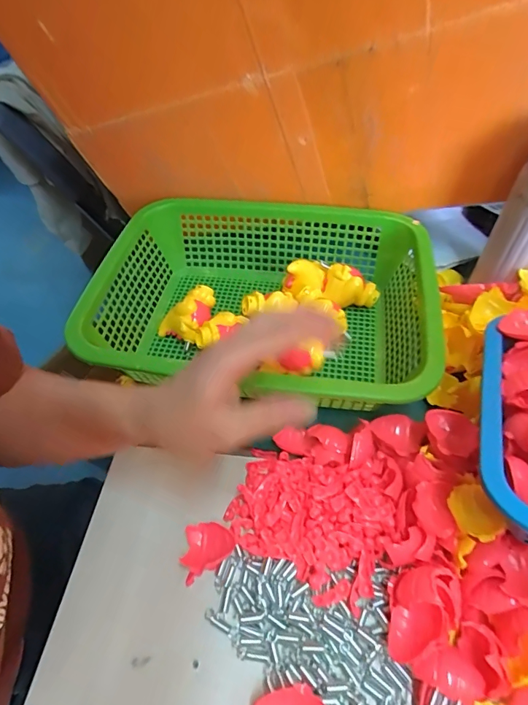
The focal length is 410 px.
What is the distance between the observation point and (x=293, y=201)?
1.701 feet

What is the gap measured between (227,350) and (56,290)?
2.42 meters

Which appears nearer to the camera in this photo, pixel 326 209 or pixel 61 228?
pixel 326 209

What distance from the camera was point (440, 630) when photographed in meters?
0.27

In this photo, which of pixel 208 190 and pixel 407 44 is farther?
pixel 208 190

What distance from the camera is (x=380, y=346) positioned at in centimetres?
47.6

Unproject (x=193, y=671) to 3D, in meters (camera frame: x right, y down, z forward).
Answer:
(-0.051, 0.232, 0.298)

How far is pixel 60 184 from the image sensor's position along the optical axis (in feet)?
2.72

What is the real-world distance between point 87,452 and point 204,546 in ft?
0.40

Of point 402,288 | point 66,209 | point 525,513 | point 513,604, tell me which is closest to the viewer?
point 525,513

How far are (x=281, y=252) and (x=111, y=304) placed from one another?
8.81 inches

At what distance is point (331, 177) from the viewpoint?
0.49 m

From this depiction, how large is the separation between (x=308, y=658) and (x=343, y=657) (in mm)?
25

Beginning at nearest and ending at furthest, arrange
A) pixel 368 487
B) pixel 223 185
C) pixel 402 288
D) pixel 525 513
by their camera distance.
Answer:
1. pixel 525 513
2. pixel 368 487
3. pixel 402 288
4. pixel 223 185

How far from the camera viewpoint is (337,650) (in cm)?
29.4

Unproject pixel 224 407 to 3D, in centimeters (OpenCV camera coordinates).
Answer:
(-2.4, 3.4, 25.1)

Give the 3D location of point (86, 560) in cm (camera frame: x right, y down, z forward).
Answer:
(-15.1, 17.6, 34.7)

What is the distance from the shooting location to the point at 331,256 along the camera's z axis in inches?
20.72

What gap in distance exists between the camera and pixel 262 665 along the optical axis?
11.70 inches

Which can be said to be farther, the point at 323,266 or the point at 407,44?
the point at 323,266

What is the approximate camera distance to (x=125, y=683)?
29.4 cm

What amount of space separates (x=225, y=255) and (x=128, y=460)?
11.57 inches

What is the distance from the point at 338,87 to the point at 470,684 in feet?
1.63
